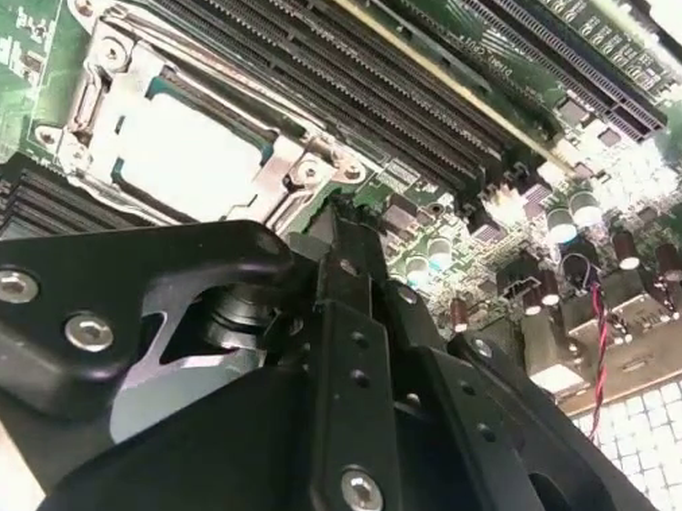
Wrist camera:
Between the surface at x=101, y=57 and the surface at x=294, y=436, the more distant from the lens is the surface at x=101, y=57.
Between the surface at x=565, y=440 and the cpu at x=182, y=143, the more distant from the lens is the cpu at x=182, y=143.
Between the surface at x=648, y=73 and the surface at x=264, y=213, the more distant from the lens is the surface at x=264, y=213.
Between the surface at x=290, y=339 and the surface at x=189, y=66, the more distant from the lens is the surface at x=189, y=66.
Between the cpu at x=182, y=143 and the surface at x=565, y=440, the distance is 14 cm.
